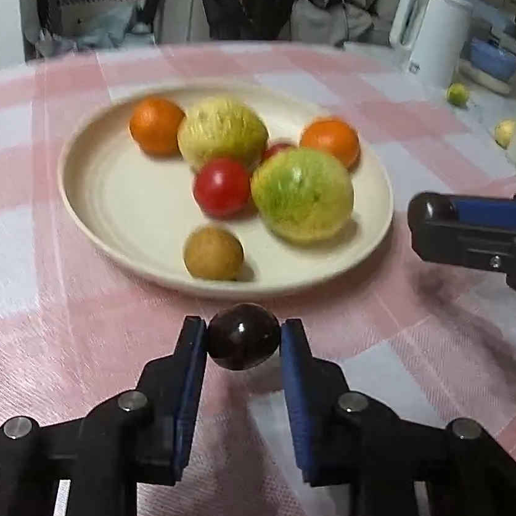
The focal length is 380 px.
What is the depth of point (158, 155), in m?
0.247
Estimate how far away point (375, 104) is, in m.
0.373
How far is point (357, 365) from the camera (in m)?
0.160
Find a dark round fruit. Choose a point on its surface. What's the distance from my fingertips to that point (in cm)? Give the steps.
Where the fingertips would meet: pixel (243, 330), depth ≈ 13.1 cm
Dark round fruit: pixel (242, 344), depth ≈ 12.1 cm
Ahead = object depth - fingertip depth = 12.1 - 13.1 = -1.0 cm
Right of the fingertips ≈ 0.0 cm
Down from the fingertips ≈ 0.2 cm
Total distance = √(ahead² + right² + down²) = √((-1.0)² + 0.0² + 0.2²) = 1.0 cm
